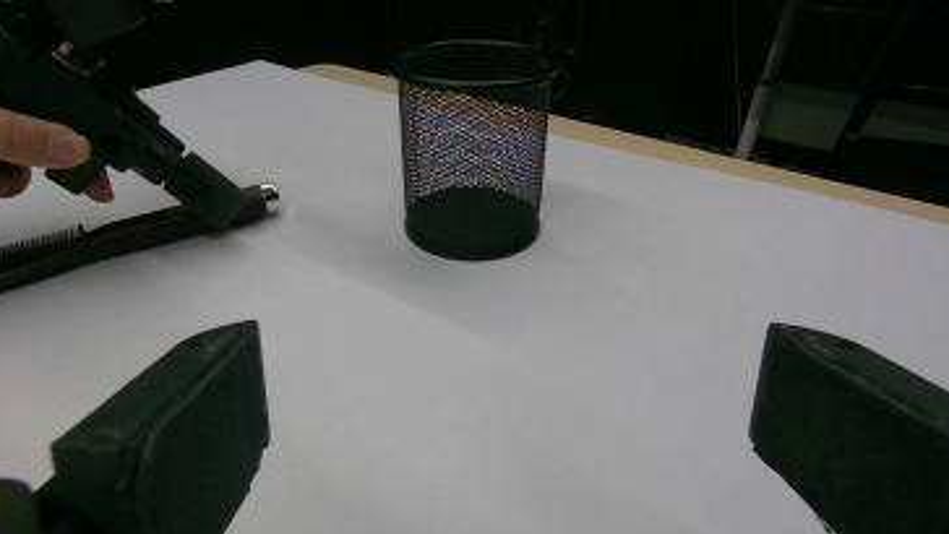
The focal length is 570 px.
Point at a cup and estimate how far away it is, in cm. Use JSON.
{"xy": [475, 84], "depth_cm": 26.0}
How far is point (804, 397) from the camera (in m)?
0.081
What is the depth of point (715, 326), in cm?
27.7
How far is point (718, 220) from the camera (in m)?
0.360
